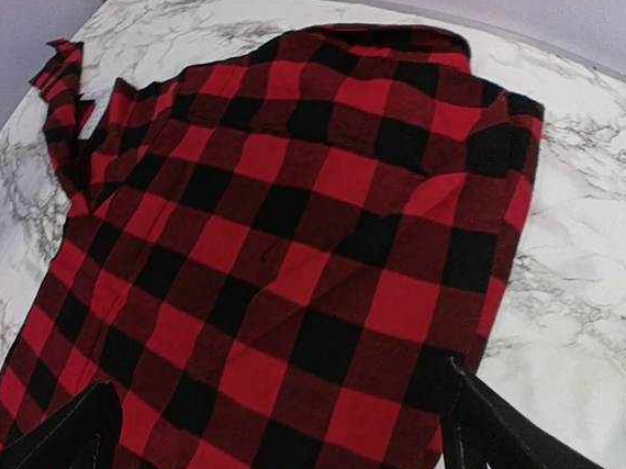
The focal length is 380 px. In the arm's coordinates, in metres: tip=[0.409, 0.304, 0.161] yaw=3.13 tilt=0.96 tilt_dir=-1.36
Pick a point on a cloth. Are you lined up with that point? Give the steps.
Cloth: pixel (297, 216)
Going straight down, the gripper lands at: (338, 395)
Offset right in the picture ~ -0.021 m
Offset up in the picture ~ 0.126 m
Picture right, in the arm's axes = (cos(yaw), sin(yaw)) = (cos(3.13), sin(3.13)) = (-1.000, 0.012)
Picture up, in the arm's axes = (-sin(yaw), cos(yaw)) = (-0.012, -1.000)
Move = offset right * picture right + offset up * picture up = -0.021 * (-1.000, 0.012) + 0.126 * (-0.012, -1.000) = (0.019, -0.126) m
Goal = tip + move = (0.409, 0.304) + (0.019, -0.126) = (0.428, 0.178) m
Length of the move = sqrt(0.019**2 + (-0.126)**2) = 0.127 m
Lined up (within 0.02 m)? 0.127 >= 0.02, so no
